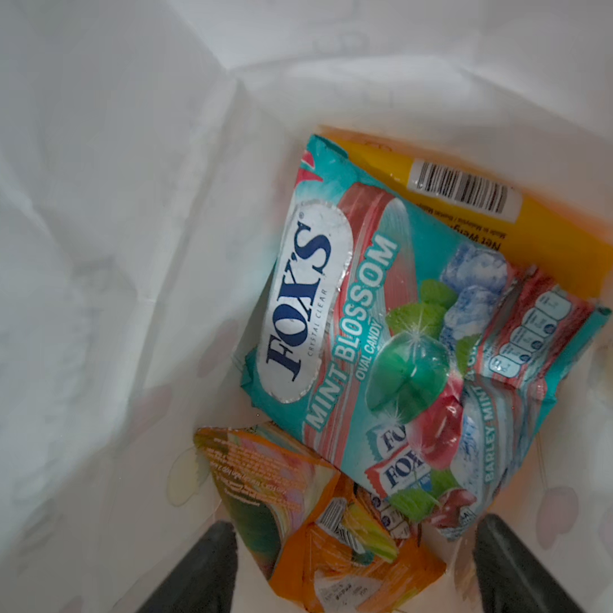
<question>Should the camera swing right or left to bring the white paper bag @ 63,146 toward the centre of the view?</question>
<answer>Left</answer>
<question>Camera's-eye view: which sideways move, left or right, would risk hitting the yellow packet @ 477,205?</question>
<answer>Right</answer>
<question>The yellow packet @ 477,205 would end up on which side, right or left, if the picture were turned through 180°?</question>
<answer>Left</answer>
